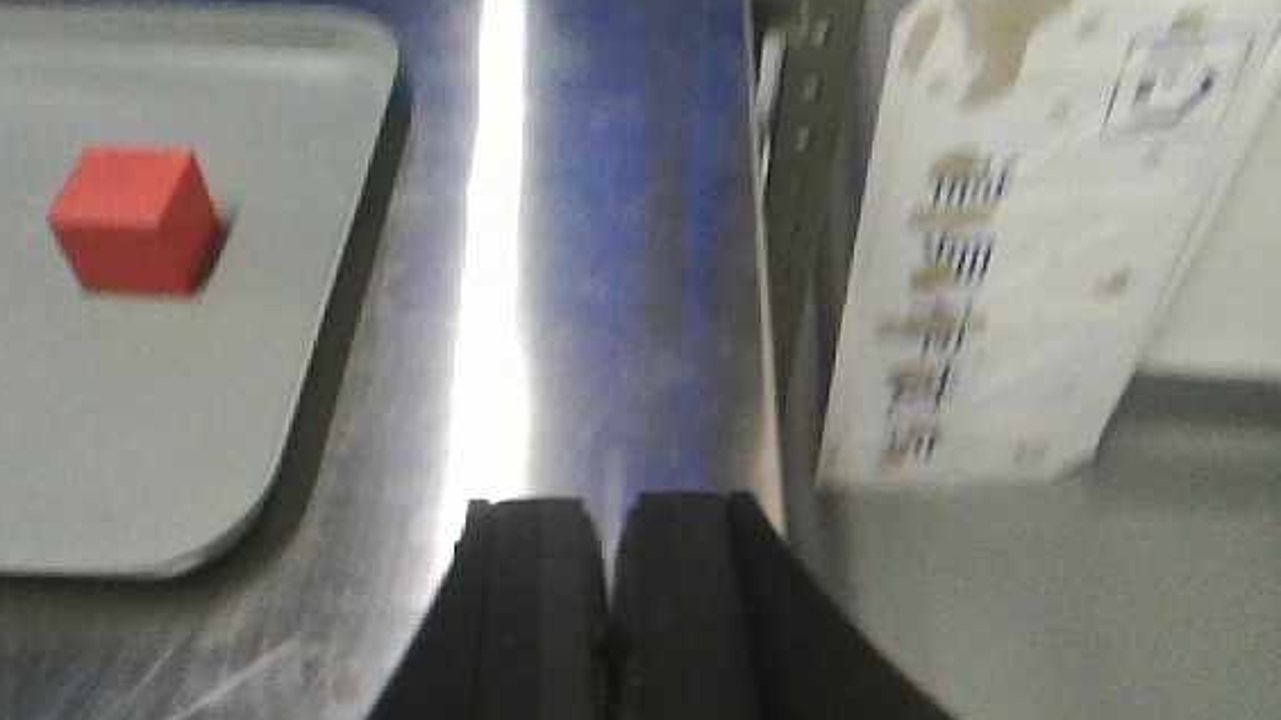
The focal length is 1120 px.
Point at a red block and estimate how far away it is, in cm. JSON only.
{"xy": [132, 214], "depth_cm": 33.7}
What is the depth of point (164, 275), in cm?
35.3
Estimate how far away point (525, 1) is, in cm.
48.3
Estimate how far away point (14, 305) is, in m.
0.359
